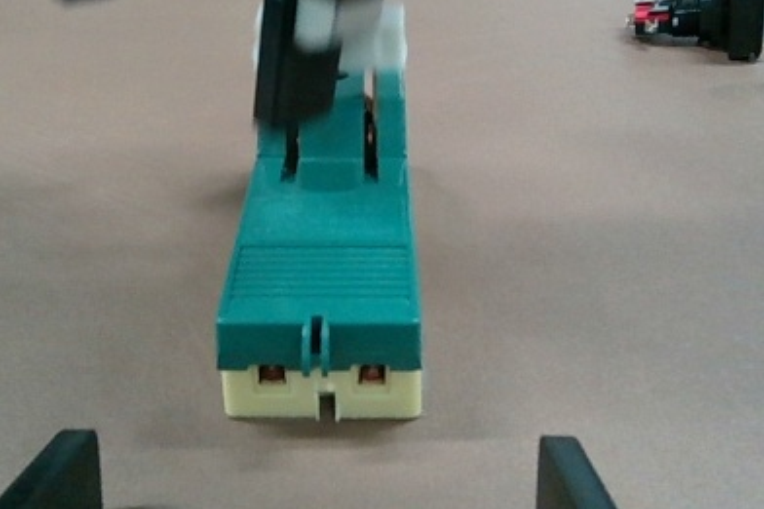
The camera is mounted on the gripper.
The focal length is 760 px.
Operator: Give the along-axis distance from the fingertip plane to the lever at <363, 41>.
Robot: roughly 1.5 inches
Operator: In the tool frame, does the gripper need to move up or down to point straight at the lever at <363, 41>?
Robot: up
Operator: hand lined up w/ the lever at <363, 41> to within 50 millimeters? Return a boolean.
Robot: false
